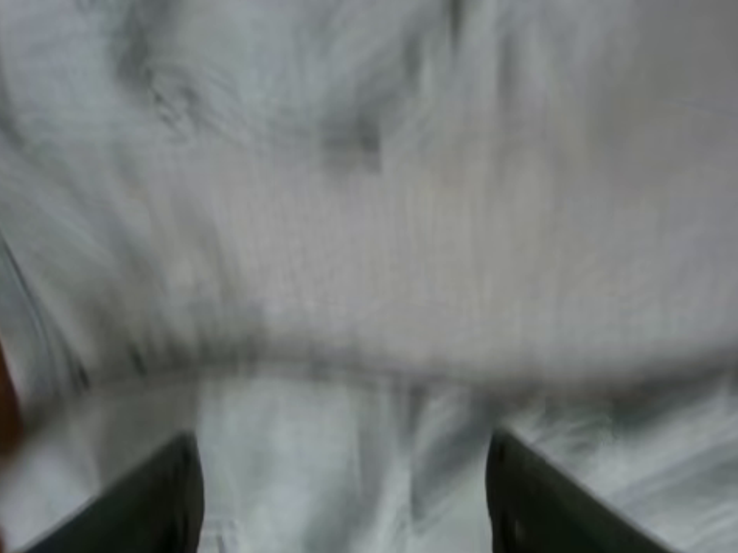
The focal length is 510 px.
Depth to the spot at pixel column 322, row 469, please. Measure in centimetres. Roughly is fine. Approximately 17 cm.
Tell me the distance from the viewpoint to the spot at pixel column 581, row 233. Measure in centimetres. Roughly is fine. Close to 19 cm.
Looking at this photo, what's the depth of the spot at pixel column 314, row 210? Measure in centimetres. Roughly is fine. 17 cm.
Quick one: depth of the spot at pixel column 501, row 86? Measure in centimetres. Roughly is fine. It's about 18 cm away.
